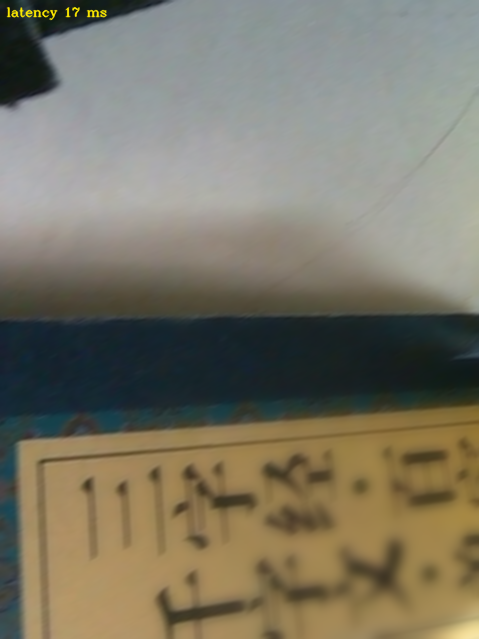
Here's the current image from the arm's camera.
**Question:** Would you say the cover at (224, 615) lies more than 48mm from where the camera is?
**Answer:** yes

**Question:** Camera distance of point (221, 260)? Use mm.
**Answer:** Around 84mm.

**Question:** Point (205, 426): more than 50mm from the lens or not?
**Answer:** yes

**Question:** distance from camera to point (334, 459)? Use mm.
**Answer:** About 76mm from the camera.

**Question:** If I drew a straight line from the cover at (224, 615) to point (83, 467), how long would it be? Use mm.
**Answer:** Close to 22mm.

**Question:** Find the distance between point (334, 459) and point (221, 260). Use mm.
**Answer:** They're about 29mm apart.

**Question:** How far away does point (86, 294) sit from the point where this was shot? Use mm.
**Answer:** Close to 82mm.

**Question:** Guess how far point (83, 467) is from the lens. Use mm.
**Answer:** Approximately 69mm.

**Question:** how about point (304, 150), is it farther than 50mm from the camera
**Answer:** yes

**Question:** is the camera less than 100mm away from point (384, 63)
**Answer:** yes

